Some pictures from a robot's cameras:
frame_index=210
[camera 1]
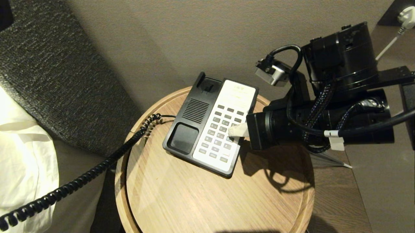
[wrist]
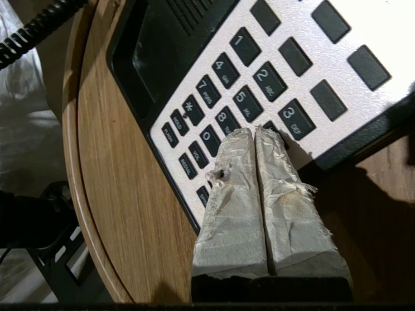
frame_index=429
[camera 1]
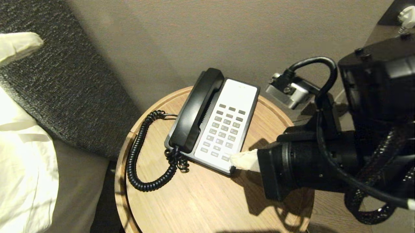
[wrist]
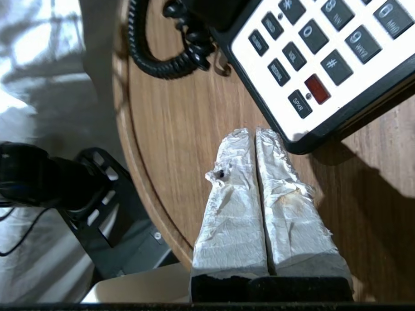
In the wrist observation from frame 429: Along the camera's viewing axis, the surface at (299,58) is 15 cm out.
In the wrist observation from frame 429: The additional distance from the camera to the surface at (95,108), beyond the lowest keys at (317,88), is 44 cm.
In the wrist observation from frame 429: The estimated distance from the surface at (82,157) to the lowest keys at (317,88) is 55 cm.
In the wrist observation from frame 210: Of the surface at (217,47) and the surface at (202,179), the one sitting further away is the surface at (202,179).
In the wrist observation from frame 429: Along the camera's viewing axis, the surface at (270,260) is 7 cm out.
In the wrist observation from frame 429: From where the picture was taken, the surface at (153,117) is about 29 cm away.
